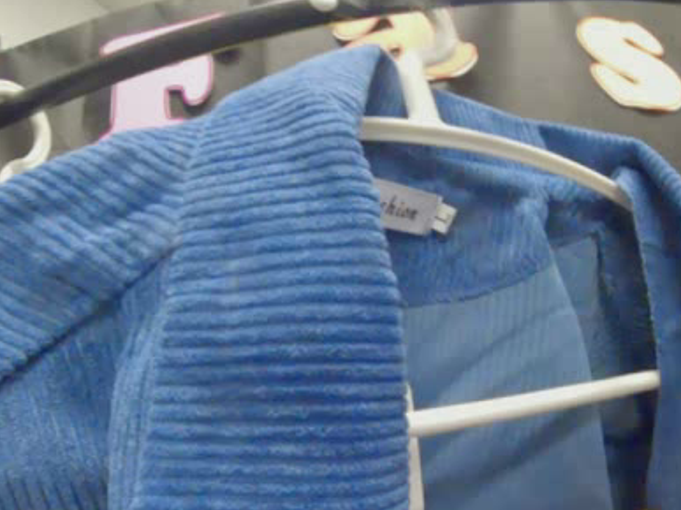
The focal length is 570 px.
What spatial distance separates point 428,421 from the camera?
161 mm

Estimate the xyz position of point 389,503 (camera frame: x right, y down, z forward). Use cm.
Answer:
(1.0, 5.1, 9.4)

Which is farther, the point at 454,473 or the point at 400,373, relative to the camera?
the point at 454,473

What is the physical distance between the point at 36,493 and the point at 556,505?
0.177 metres

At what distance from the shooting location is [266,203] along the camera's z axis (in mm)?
111

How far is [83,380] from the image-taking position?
115 millimetres

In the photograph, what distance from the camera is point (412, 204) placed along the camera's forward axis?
18.2 cm

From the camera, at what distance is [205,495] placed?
89mm

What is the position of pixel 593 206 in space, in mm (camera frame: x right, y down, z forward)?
(106, -27, 221)

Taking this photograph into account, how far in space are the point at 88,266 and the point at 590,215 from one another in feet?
0.633

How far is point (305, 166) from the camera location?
0.113 m

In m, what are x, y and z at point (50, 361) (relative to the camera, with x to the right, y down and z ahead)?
(-0.066, 0.026, 0.114)

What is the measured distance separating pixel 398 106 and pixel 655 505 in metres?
0.188

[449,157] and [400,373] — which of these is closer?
[400,373]

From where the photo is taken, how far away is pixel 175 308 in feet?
0.338

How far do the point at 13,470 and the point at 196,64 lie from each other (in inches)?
39.41

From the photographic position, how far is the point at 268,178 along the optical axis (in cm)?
11.4

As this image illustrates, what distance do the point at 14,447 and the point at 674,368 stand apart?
21.7 centimetres

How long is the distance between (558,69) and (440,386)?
85.2 cm

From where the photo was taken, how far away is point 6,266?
11.5 centimetres

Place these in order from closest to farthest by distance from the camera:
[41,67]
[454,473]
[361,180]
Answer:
[361,180] < [454,473] < [41,67]

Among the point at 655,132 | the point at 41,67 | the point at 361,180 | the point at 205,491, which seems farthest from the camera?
the point at 41,67
